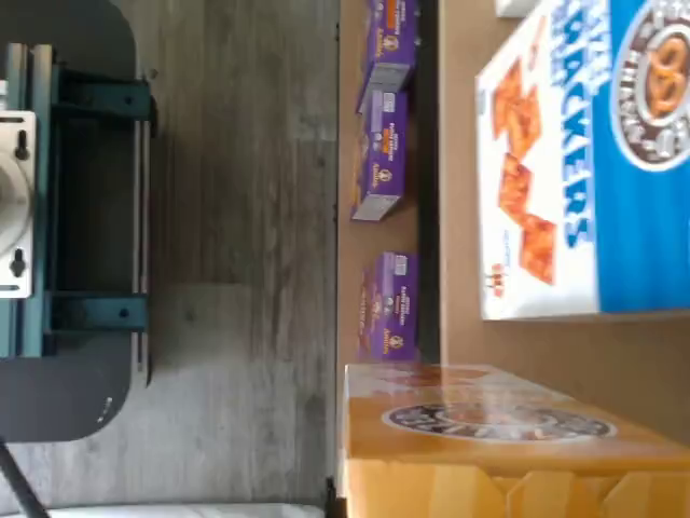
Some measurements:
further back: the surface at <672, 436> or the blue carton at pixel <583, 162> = The surface at <672, 436>.
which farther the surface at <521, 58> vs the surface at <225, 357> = The surface at <225, 357>.
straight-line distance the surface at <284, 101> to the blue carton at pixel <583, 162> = 91.6cm.
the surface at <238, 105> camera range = 109.2cm.
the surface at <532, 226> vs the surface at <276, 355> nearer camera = The surface at <532, 226>.
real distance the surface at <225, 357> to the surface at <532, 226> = 82.0cm.
